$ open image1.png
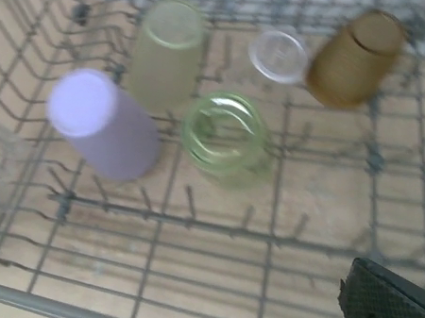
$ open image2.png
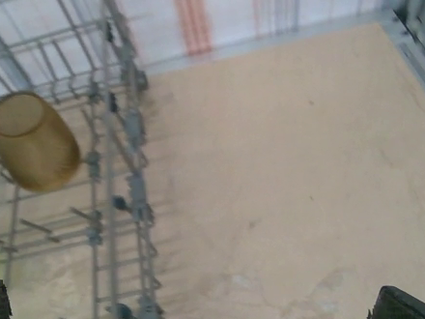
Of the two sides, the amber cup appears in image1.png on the right.
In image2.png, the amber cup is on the left.
